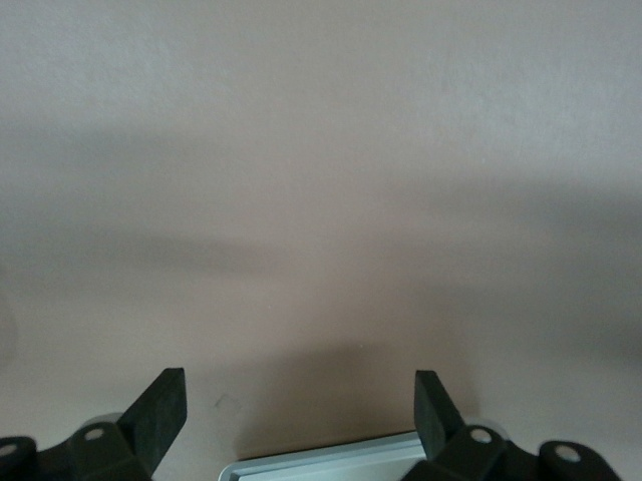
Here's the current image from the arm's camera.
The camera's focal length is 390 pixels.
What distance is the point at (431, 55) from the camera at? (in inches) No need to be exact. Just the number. 12
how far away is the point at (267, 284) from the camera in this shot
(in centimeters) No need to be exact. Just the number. 36
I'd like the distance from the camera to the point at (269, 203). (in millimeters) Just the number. 337
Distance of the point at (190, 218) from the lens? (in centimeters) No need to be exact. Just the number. 34
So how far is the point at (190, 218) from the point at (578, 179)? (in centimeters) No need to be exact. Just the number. 34
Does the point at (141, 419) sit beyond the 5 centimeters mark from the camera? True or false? True
